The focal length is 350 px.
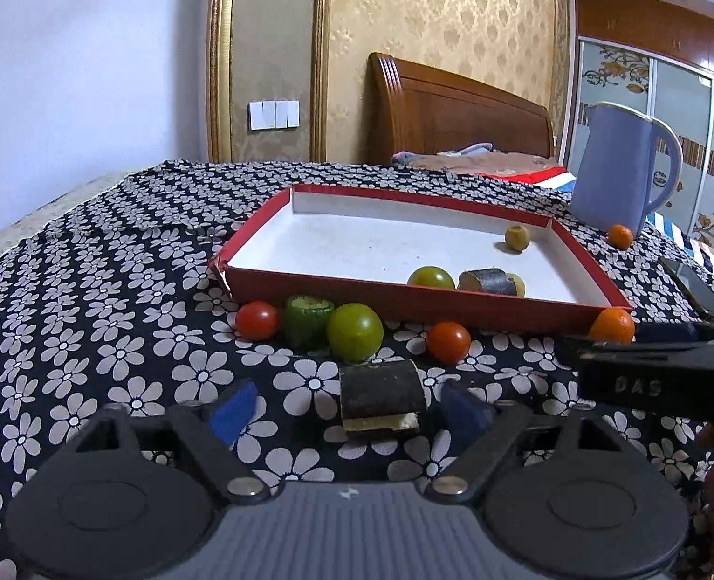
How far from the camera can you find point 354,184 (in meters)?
0.554

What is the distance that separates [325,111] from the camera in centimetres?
108.8

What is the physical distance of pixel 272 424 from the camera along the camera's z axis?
0.509ft

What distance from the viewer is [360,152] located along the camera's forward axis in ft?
4.297

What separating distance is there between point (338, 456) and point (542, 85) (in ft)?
9.460

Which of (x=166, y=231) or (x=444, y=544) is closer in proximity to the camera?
(x=444, y=544)

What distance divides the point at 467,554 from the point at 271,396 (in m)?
0.140

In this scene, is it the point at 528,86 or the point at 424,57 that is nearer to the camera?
the point at 424,57

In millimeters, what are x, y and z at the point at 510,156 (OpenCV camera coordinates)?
(785, -684, 1568)

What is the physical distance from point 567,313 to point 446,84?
59.85 inches

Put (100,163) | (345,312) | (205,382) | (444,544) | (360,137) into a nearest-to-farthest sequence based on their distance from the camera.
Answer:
(444,544), (205,382), (345,312), (100,163), (360,137)

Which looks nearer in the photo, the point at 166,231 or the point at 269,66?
the point at 166,231

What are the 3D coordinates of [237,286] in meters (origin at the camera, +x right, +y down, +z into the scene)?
(-0.081, -0.003, 0.228)

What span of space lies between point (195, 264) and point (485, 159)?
4.657ft

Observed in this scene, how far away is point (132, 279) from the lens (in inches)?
10.68

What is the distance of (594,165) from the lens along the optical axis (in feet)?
1.589

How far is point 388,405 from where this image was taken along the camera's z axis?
0.451 feet

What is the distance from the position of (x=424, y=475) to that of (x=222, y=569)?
0.114 meters

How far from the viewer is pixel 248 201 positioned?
46.1 centimetres

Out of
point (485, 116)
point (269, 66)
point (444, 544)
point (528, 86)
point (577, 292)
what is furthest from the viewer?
point (528, 86)

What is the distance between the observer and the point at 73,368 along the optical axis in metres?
0.162

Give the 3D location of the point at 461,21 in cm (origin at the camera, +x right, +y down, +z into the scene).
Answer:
(54.2, -137.2, 133.1)

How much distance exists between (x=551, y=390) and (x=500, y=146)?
1910 mm
